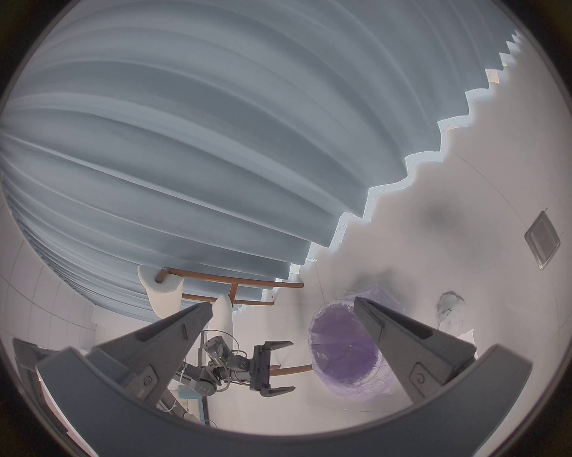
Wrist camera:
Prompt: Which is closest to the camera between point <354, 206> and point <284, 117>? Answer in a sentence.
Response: Point <284, 117> sits closer.

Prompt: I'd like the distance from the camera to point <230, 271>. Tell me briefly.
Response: Roughly 31.1 inches from the viewpoint.

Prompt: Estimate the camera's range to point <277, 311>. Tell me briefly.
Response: Approximately 37.5 inches.

